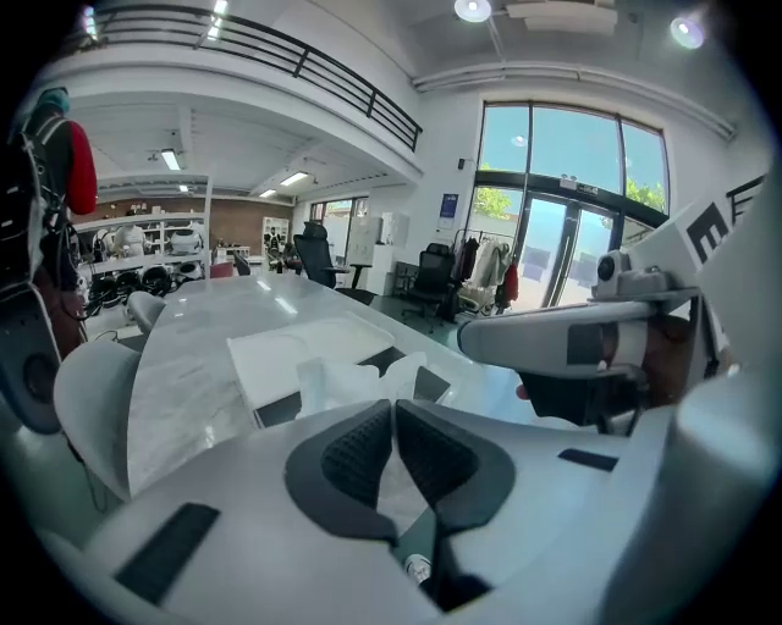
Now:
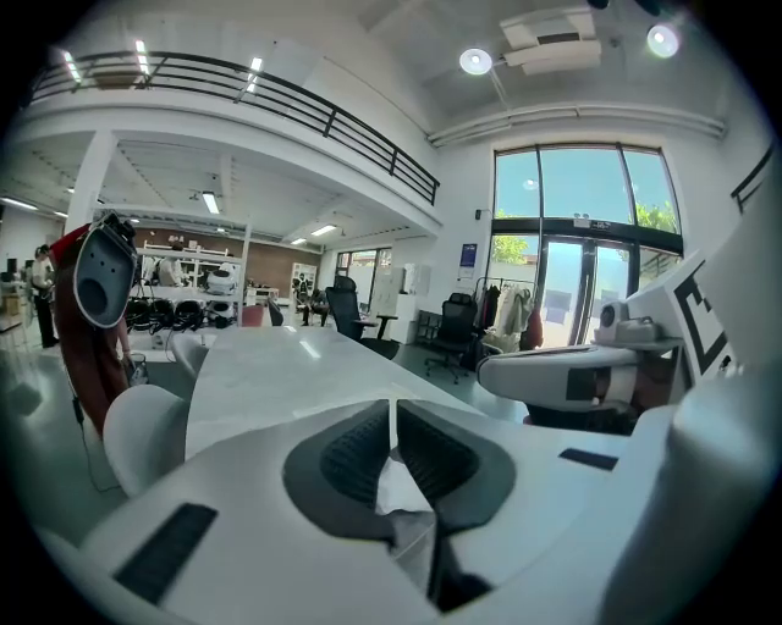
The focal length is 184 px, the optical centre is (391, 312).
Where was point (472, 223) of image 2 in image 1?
[454, 173]
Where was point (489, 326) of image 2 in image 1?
[466, 278]
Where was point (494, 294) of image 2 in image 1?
[472, 247]
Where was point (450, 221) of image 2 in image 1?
[431, 170]
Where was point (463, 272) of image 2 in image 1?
[443, 223]
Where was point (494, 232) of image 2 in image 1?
[477, 184]
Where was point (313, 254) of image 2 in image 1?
[284, 207]
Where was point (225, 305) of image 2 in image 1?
[192, 266]
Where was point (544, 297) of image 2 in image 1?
[523, 253]
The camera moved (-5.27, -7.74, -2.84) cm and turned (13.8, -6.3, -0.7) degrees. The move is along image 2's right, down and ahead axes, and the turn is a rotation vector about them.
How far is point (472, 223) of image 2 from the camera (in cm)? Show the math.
Match in image 1: (454, 173)
Lens distortion: too large to triangulate
Depth by eye ≈ 318.5 cm
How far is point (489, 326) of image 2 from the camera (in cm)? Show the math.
Match in image 1: (466, 278)
Lens distortion: small
With the camera's turn undone = (466, 278) rotated by (-13.8, 6.3, 0.7) degrees = (490, 323)
Disparity in y = 323 − 326 = -3 px, too small to triangulate
Depth by eye ≈ 288.1 cm
